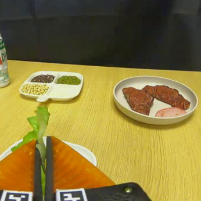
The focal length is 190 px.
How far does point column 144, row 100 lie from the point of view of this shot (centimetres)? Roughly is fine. 43 centimetres
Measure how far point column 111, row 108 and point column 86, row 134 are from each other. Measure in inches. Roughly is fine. 4 inches
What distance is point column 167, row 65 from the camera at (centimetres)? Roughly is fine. 67 centimetres
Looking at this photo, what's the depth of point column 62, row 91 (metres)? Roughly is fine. 0.47 metres
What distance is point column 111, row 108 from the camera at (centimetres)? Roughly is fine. 43 centimetres
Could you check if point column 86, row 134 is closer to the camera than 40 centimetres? yes
